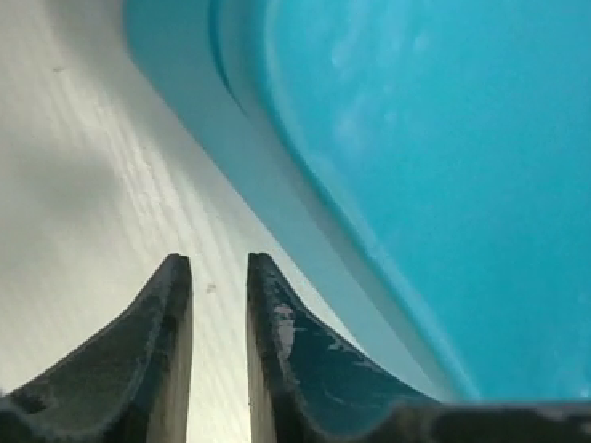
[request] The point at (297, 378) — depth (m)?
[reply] About 0.083 m
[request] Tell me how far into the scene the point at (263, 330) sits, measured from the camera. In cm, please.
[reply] About 10.2 cm
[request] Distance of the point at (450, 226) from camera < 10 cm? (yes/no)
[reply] No
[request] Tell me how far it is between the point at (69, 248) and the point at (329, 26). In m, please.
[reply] About 0.094 m
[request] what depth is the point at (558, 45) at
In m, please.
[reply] About 0.150 m
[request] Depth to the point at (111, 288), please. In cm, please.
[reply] About 18.4 cm
